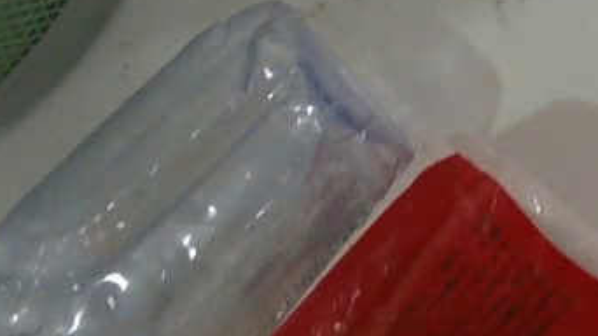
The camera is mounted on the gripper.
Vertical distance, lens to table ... 6.3 inches
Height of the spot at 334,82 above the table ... 1.4 inches
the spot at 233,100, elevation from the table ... 1.6 inches
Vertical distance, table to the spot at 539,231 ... 2.3 inches
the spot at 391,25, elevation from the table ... 0.0 inches
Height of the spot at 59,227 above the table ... 1.8 inches
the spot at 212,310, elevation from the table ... 1.3 inches
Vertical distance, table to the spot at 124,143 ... 1.7 inches
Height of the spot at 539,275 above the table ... 2.3 inches
